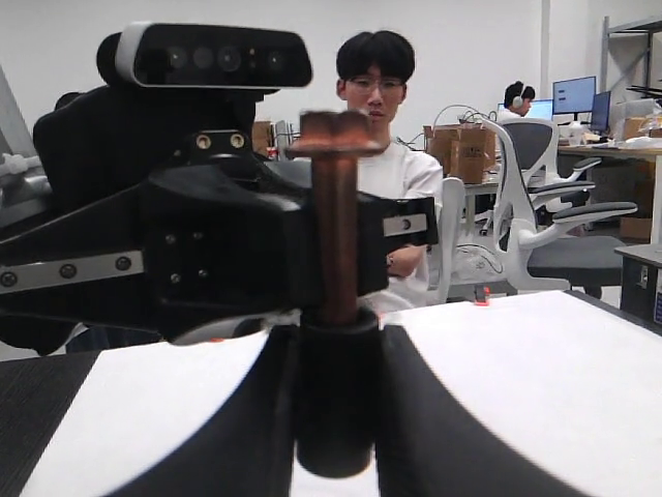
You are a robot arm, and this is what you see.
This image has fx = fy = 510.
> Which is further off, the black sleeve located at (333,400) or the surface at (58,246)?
The surface at (58,246)
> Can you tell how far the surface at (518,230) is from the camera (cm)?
Approximately 184.8 cm
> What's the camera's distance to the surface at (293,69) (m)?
Approximately 0.208 m
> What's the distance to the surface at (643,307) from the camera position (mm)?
Approximately 645 mm
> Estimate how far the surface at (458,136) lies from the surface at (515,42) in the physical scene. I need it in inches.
Approximately 101.4 in
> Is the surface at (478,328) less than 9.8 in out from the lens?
Nope
